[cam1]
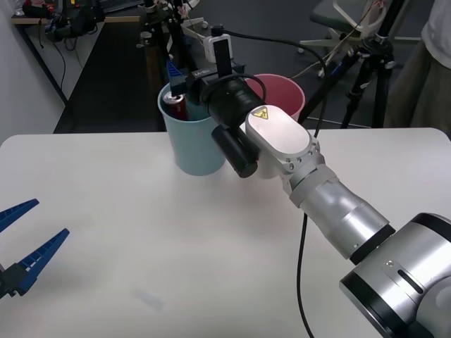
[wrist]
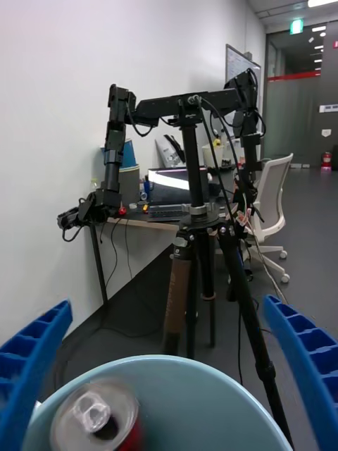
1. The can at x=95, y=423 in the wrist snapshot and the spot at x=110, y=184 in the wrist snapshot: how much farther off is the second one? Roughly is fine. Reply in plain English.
Just about 0.4 m.
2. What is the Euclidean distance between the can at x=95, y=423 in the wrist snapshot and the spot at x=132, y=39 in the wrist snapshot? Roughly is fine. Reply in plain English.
2.2 m or so.
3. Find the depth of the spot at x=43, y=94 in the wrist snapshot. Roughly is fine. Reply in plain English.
Its depth is about 1.3 m.
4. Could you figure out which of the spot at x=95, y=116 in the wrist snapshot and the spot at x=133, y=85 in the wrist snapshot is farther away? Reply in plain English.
That would be the spot at x=133, y=85 in the wrist snapshot.
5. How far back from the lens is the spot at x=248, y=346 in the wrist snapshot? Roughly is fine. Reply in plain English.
1.5 m, roughly.
